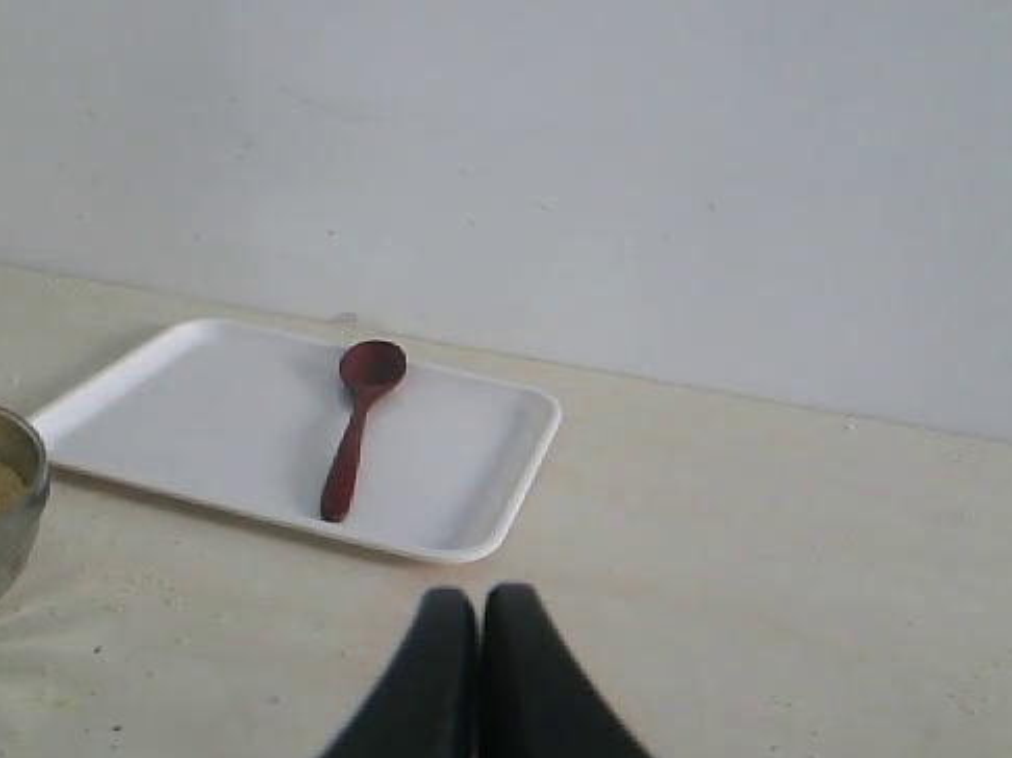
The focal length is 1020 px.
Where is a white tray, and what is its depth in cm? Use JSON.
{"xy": [225, 413], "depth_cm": 59.6}
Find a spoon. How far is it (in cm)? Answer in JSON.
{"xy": [373, 365], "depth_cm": 64.7}
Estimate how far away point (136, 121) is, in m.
0.696
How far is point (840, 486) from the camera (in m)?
0.598
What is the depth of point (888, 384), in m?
0.667
